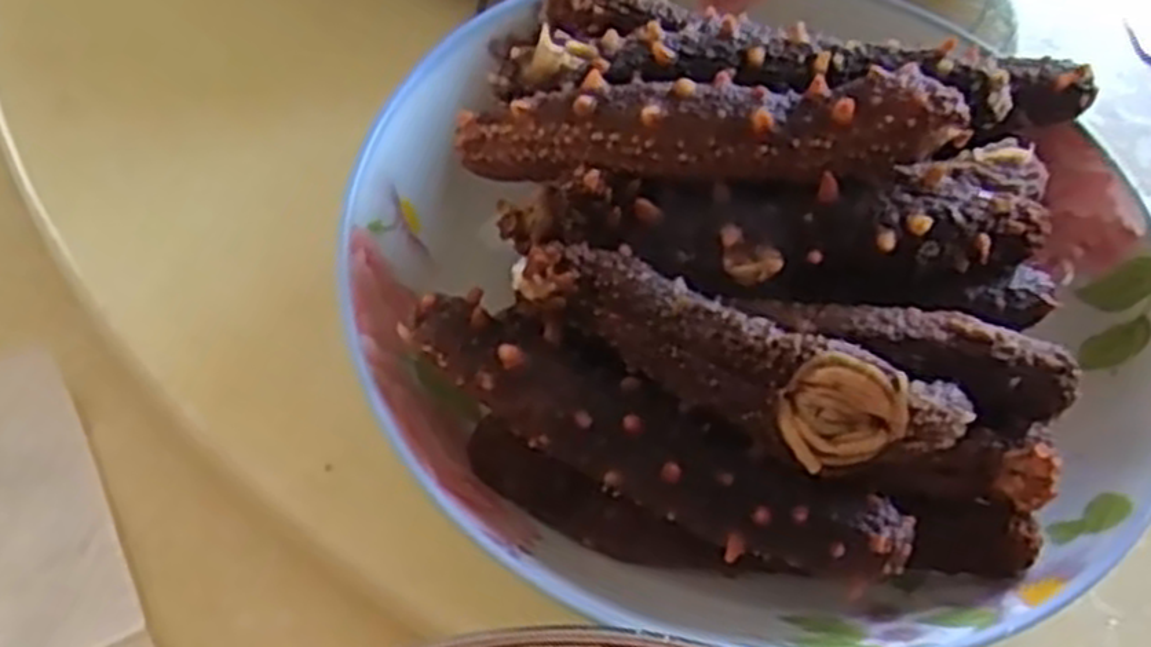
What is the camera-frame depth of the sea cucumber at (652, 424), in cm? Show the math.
Edges: (405, 328), (899, 572)
Physical size parallel to the image plane ~ 11.0 cm
Size in the image = sqrt((899 - 405)**2 + (572 - 328)**2) = 551 px
Focal length ~ 1050 px
Depth = focal length * physical size / size in the image = 1050 * 11.0 / 551 = 21.0 cm
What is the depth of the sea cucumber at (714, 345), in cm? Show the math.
Edges: (512, 272), (949, 449)
Physical size parallel to the image plane ~ 9.2 cm
Size in the image = sqrt((949 - 512)**2 + (449 - 272)**2) = 471 px
Depth = focal length * physical size / size in the image = 1050 * 9.2 / 471 = 20.5 cm
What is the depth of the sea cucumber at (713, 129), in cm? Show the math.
Edges: (457, 132), (970, 119)
Physical size parallel to the image plane ~ 10.9 cm
Size in the image = sqrt((970 - 457)**2 + (132 - 119)**2) = 513 px
Depth = focal length * physical size / size in the image = 1050 * 10.9 / 513 = 22.3 cm
